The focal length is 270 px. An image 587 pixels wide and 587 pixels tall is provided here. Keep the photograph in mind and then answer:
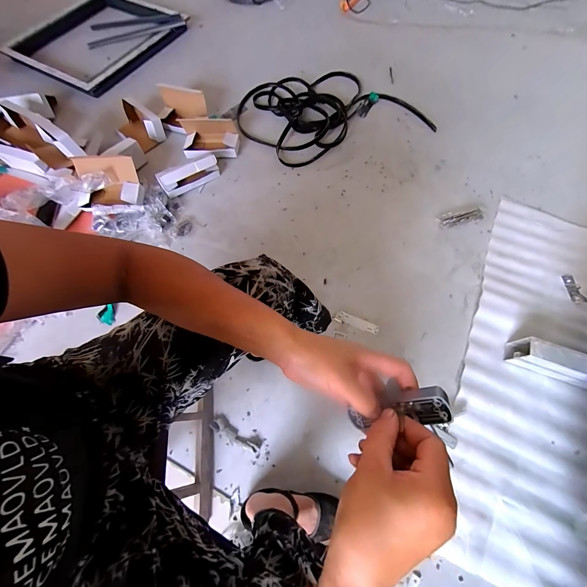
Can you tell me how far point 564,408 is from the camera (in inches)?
28.65

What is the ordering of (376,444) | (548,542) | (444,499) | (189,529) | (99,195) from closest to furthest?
(444,499)
(376,444)
(189,529)
(548,542)
(99,195)

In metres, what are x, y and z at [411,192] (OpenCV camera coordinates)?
(0.461, -0.392, 1.037)

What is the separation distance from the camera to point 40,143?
112.9 cm

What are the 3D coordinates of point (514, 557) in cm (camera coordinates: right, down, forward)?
(51.9, 62.1, 62.5)

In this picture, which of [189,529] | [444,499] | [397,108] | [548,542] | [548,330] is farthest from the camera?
[397,108]

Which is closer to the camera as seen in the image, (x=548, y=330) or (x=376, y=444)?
(x=376, y=444)

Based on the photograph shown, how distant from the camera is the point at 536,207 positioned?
994mm

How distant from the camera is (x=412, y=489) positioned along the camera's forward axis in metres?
0.19

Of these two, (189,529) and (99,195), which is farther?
(99,195)

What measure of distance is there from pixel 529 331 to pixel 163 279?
0.99 metres

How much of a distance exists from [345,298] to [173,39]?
184.0cm

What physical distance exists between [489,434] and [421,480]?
725mm

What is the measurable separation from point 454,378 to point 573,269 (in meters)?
0.58

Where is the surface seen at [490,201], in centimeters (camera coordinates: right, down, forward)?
(74.6, -34.9, 100.5)

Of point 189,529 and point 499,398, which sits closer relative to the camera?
point 189,529

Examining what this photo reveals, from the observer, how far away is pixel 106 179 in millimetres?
944

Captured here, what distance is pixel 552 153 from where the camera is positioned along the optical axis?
1.11m

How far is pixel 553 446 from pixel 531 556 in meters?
0.26

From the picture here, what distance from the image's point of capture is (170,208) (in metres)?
1.01

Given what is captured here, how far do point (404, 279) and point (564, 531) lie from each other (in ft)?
2.37

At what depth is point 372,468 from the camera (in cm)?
20.6

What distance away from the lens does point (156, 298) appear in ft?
0.95
